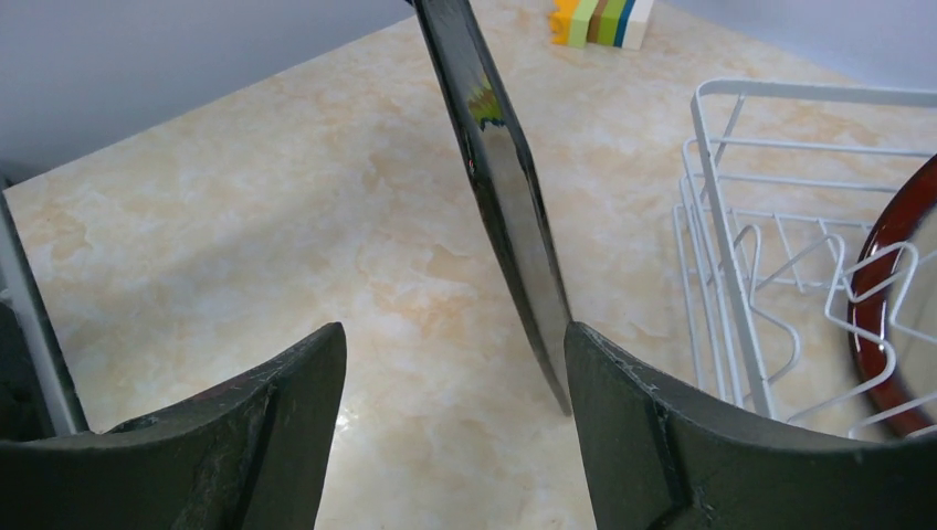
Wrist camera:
Would the dark round plate at (912, 204) have to move leftward in the picture to reach its centre?

Yes.

If the dish rack at (786, 192) were dragged vertically to the bottom of the photo, would the bottom-right quarter contain it?

Yes.

